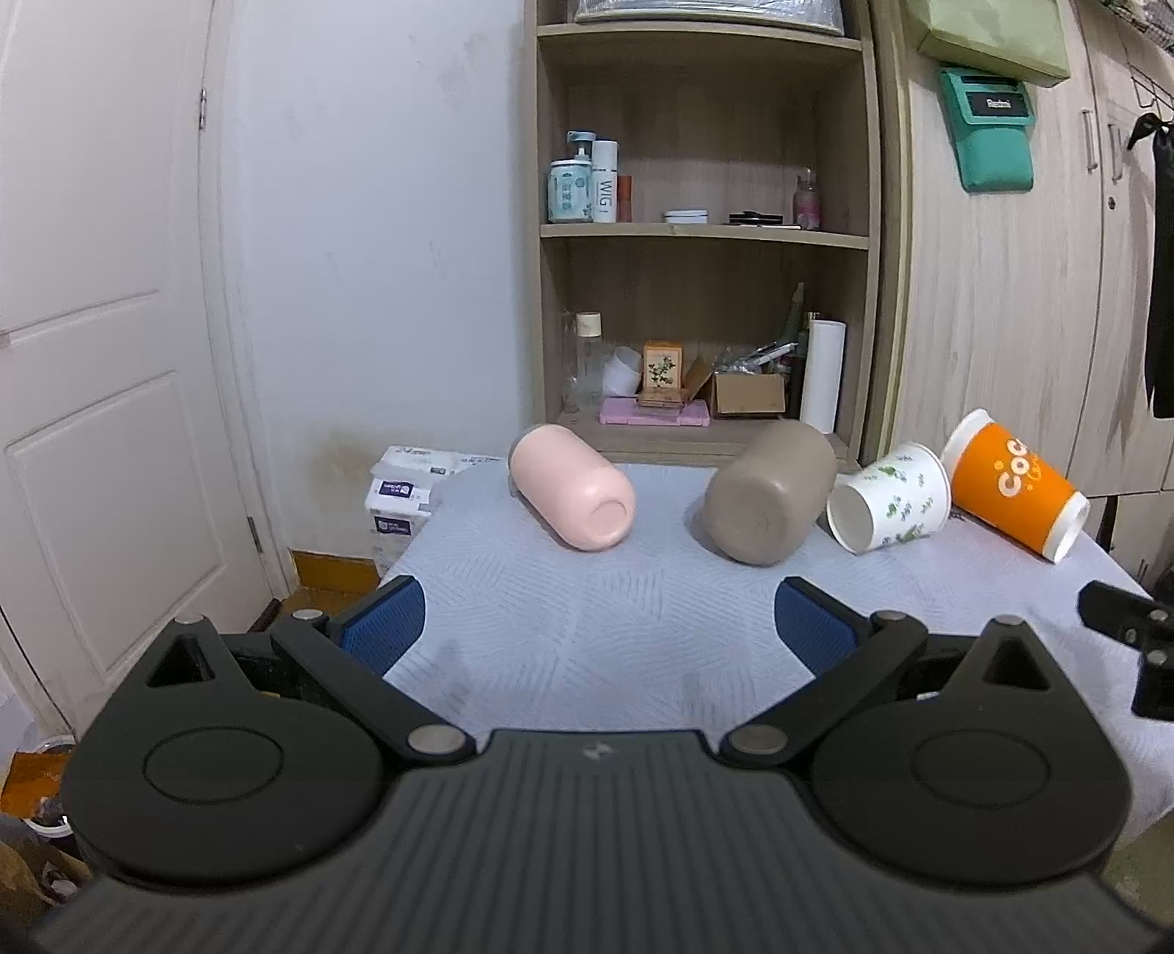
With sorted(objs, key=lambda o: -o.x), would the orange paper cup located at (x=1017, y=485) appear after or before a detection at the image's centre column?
Before.
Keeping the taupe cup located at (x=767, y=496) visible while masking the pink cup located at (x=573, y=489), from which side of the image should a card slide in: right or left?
Left.
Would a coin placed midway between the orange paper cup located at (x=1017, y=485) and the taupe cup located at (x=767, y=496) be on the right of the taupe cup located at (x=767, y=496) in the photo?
Yes.
